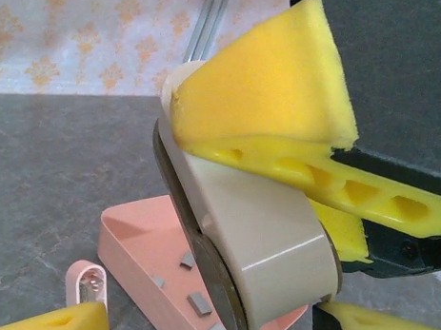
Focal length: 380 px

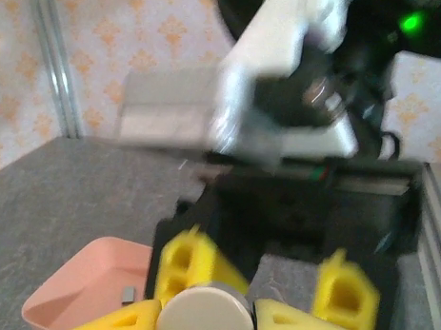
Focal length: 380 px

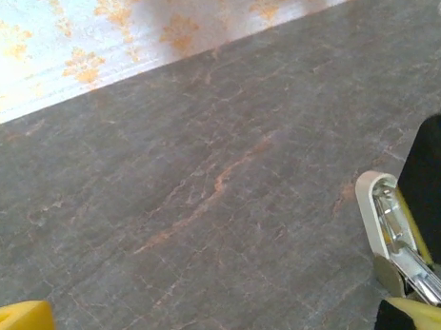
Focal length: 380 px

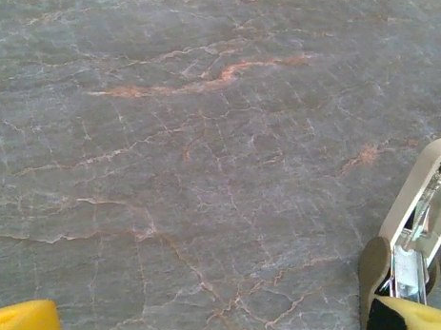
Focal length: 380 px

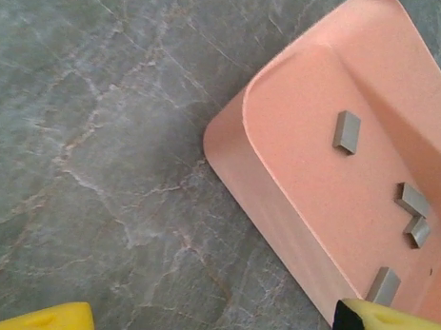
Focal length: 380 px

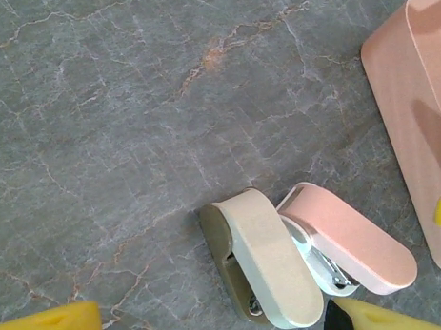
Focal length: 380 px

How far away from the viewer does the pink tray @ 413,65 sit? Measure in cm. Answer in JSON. {"estimate_cm": 22.0}
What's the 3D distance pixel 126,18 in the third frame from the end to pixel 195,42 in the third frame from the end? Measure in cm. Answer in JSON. {"estimate_cm": 5.7}
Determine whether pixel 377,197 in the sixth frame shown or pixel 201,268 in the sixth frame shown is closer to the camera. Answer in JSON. {"estimate": "pixel 201,268 in the sixth frame shown"}
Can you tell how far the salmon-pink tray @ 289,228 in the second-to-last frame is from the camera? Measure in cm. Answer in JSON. {"estimate_cm": 14.9}
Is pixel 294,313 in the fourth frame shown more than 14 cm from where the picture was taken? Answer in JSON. {"estimate": true}
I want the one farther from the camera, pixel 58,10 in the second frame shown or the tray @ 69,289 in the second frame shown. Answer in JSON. {"estimate": "pixel 58,10 in the second frame shown"}
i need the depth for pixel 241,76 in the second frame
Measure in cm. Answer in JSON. {"estimate_cm": 9.5}
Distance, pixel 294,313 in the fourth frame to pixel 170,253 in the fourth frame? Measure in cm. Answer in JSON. {"estimate_cm": 6.5}
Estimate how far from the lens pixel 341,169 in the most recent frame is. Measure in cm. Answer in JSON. {"estimate_cm": 23.1}
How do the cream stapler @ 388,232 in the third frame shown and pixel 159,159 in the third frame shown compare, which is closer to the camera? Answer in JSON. {"estimate": "cream stapler @ 388,232 in the third frame shown"}
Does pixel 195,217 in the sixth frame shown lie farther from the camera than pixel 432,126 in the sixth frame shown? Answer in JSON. {"estimate": false}
